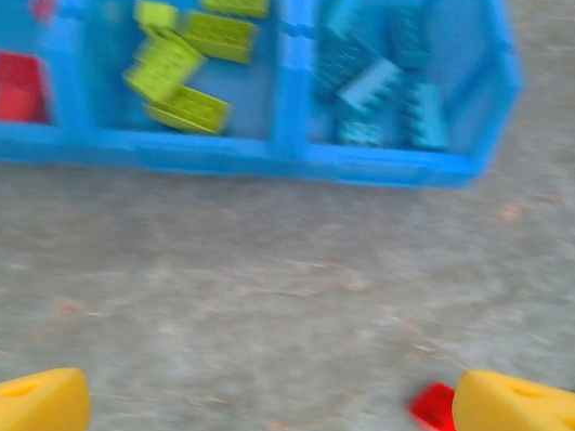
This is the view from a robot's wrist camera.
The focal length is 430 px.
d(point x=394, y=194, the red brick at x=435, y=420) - 18.3 centimetres
